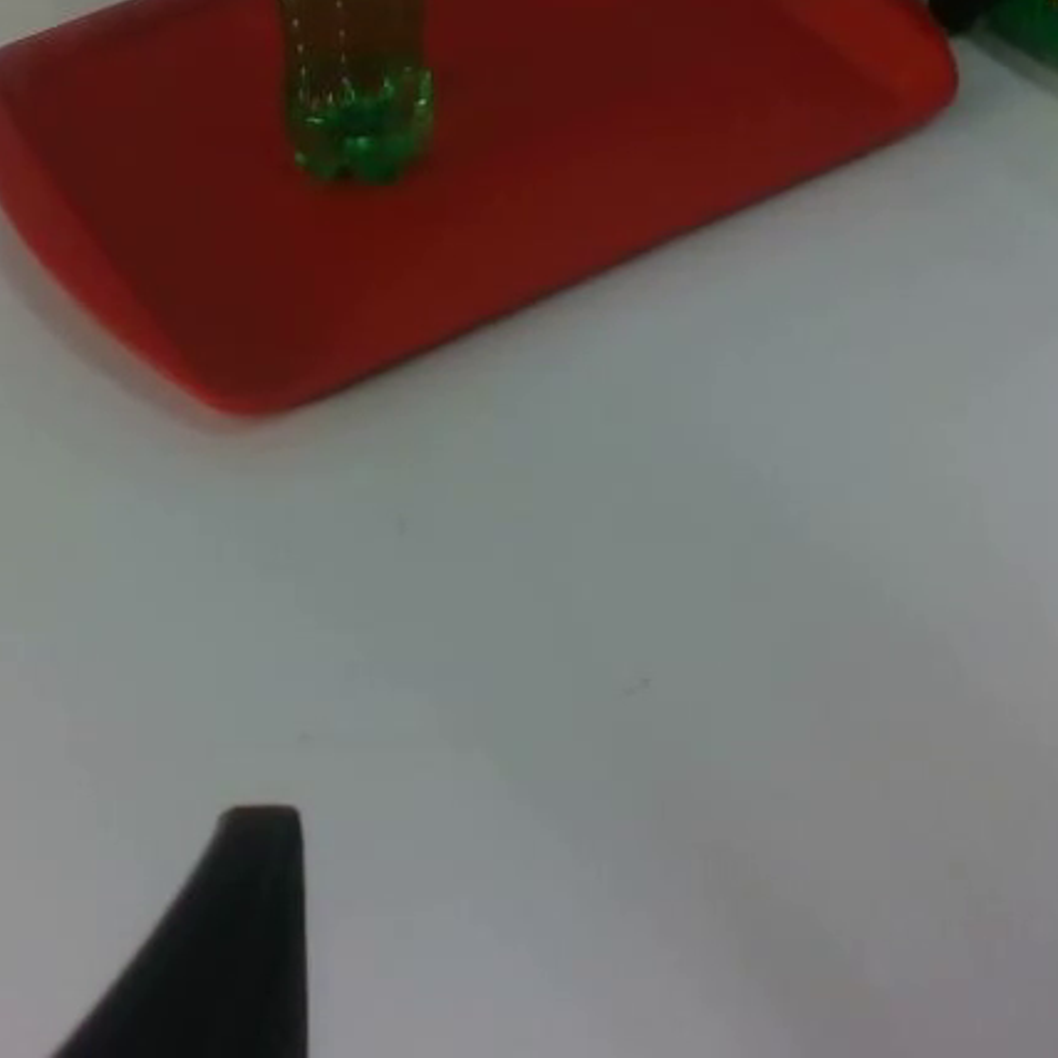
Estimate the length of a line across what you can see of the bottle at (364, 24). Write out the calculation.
Actual size ≈ 5.2 cm
Opposite edges: (283, 27), (421, 22)
Size in pixels = √((421 - 283)² + (27 - 22)²) = 138 px
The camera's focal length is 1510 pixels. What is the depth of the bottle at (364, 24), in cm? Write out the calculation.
Depth = focal length · actual size / size in pixels = 1510 · 5.2 / 138 = 56.9 cm
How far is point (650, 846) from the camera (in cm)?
42.8
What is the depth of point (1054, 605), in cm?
47.3
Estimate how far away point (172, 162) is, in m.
0.632
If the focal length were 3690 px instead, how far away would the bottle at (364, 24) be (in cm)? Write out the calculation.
Depth = focal length · actual size / size in pixels = 3690 · 5.2 / 138 = 139.0 cm
